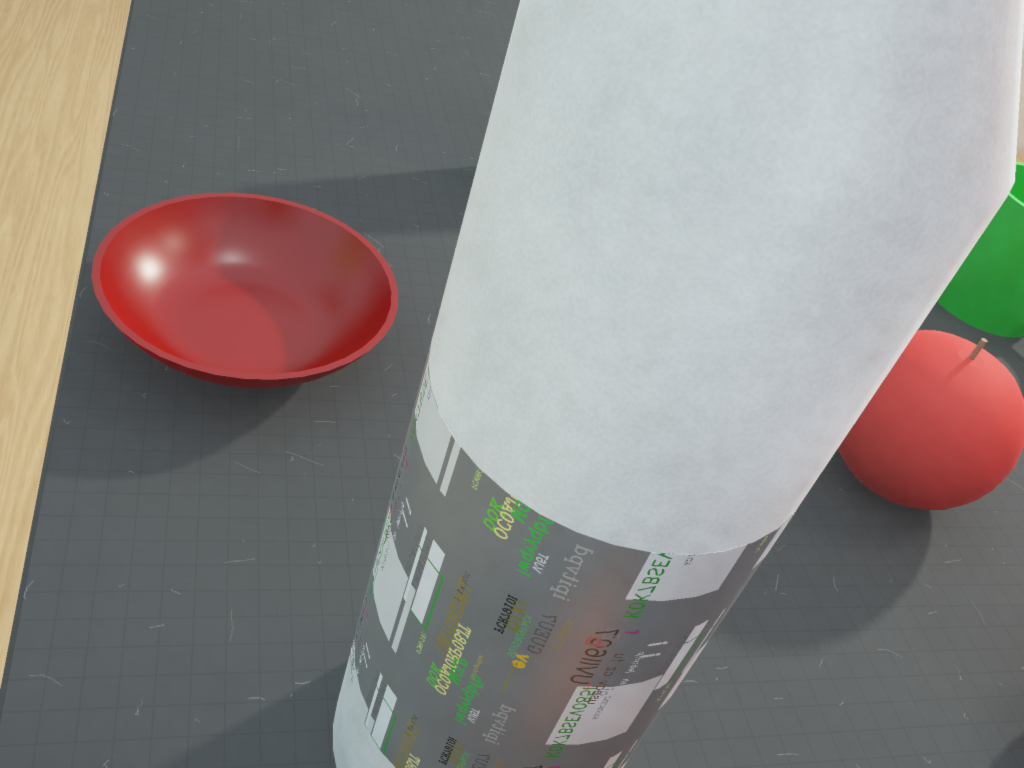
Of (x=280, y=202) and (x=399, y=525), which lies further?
(x=280, y=202)

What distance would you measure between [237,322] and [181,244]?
47 mm

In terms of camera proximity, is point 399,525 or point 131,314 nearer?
point 399,525

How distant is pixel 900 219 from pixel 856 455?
0.314 m

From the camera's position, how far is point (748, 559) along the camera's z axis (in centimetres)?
20.6

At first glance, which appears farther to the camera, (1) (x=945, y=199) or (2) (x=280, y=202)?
(2) (x=280, y=202)

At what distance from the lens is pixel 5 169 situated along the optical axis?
6.183 feet

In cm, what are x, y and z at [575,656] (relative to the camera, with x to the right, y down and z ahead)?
(1.4, 5.8, 21.4)

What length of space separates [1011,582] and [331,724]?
0.994 feet

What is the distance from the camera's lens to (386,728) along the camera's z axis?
263 mm

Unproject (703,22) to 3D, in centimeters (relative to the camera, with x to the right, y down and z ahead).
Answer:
(2.6, -4.9, 13.8)

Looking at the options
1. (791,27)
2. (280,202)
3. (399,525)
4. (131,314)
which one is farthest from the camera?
(280,202)

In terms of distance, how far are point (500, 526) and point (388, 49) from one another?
0.538 metres

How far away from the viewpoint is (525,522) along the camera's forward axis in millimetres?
194

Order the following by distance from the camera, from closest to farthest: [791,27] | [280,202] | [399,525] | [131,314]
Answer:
[791,27]
[399,525]
[131,314]
[280,202]

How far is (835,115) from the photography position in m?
0.137

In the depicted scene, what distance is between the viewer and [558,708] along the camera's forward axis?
22.8 centimetres

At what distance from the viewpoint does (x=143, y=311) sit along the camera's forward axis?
0.415 metres

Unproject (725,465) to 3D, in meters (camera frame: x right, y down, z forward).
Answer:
(0.037, 0.014, 0.176)

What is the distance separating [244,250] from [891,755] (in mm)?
337

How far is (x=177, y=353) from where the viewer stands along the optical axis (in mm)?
407

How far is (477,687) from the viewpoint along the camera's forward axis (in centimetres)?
23.0

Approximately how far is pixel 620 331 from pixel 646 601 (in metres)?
0.067
